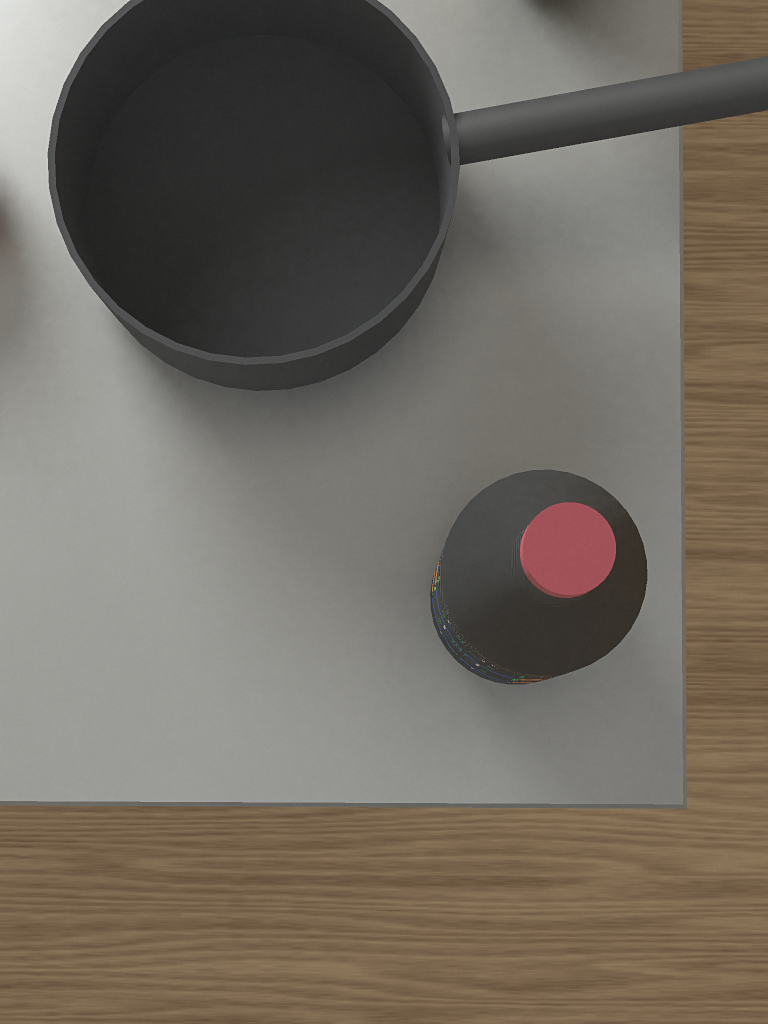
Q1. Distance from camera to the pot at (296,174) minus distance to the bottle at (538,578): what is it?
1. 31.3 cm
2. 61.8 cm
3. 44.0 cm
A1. 1

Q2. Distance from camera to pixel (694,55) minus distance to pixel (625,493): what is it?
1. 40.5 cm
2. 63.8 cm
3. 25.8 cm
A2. 2

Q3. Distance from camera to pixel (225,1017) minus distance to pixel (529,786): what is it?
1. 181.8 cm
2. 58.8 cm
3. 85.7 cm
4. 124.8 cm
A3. 2

